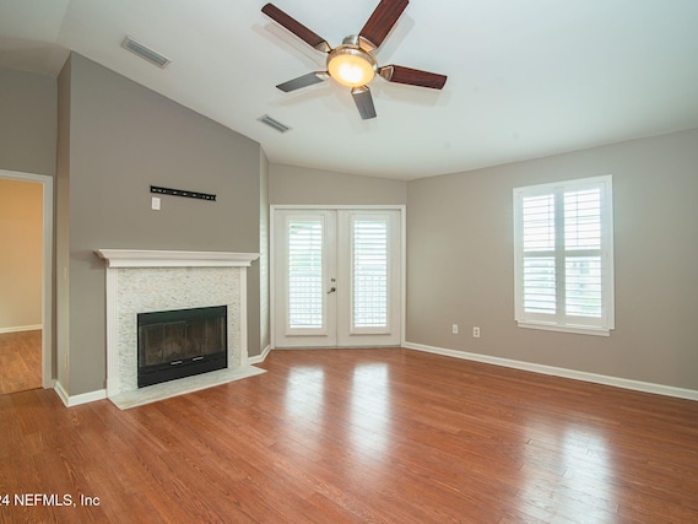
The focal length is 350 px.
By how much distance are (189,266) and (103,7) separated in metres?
2.37

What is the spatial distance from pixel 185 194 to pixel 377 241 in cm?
271

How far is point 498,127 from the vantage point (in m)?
3.42

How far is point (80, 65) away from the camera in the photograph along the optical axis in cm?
320

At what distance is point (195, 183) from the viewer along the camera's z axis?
158 inches

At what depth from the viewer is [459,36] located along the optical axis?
2265 millimetres

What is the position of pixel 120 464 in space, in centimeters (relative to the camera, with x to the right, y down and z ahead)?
(-147, 131, 227)

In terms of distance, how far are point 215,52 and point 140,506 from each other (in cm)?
318

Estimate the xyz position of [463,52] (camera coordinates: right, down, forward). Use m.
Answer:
(0.80, -1.47, 2.41)

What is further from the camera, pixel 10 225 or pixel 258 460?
pixel 10 225

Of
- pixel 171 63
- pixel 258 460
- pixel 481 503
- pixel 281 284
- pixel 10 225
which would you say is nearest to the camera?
pixel 481 503

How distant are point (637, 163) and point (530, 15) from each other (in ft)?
8.03

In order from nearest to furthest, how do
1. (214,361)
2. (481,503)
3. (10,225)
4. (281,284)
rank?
1. (481,503)
2. (214,361)
3. (281,284)
4. (10,225)

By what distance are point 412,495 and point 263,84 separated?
134 inches

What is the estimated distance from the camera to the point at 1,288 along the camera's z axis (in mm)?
6162

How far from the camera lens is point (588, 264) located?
3771mm

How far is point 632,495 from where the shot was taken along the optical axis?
6.32 feet

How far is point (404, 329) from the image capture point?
212 inches

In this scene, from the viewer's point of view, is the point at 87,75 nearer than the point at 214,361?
Yes

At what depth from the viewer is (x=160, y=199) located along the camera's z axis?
372 centimetres

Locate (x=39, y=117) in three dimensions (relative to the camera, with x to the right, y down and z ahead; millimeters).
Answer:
(-3063, -1435, 3500)

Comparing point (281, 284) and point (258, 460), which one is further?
point (281, 284)

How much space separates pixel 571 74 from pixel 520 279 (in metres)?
2.42
